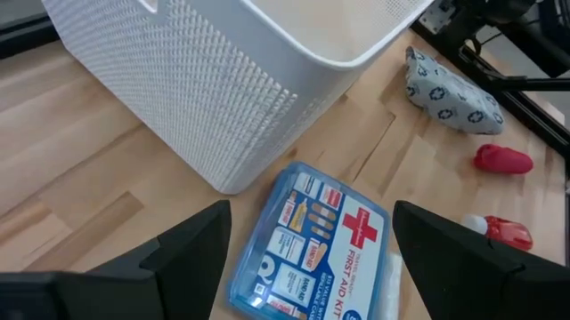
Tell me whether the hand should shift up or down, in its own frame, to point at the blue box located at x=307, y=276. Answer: Shift down.
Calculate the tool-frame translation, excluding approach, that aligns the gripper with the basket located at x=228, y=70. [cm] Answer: You'd move 4.6 cm to the left and 4.9 cm up.
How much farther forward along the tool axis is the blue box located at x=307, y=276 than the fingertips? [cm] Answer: Approximately 11.7 cm.
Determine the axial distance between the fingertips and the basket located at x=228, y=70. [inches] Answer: Roughly 3.3 in ahead of the tips.
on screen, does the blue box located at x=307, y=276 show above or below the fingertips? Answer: The blue box located at x=307, y=276 appears below the fingertips in the picture.
